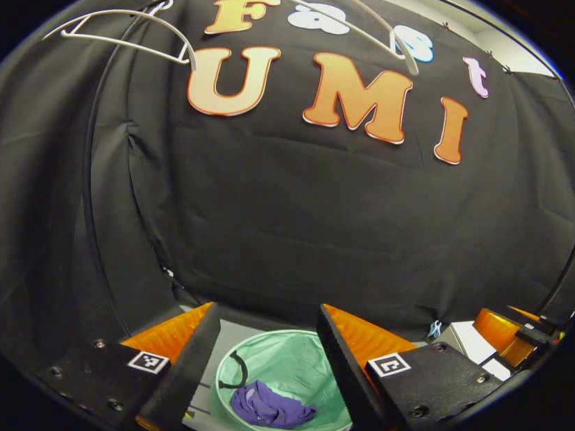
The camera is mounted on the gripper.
Work out whether the surface at (336, 203) or the surface at (172, 300) is the more distant one.
Answer:
Farther: the surface at (172, 300)
how far away is the surface at (137, 65) from the surface at (142, 100)
I need it in centimeters.
Answer:
It's about 18.4cm.
I want to know how far the surface at (360, 62) is from the camera. I need it in centimeters.
Answer:
Roughly 53.8cm.
Measure how far the surface at (424, 105) and the surface at (172, 300) are from each other. I need it in centimeters.
Answer:
~134.4cm
At what distance from the camera does the surface at (424, 105) appear, in centimeters?
Answer:
Its depth is about 57.5cm.
How far does the camera sit from the surface at (142, 100), in centimeters?
Answer:
Depth: 57.2cm.
Find the depth of the surface at (364, 233). I need it in centimeters.
Answer:
73.6cm, roughly.
How far does the camera sit from the surface at (137, 65), in centimeters?
Answer:
That's 49.4cm.
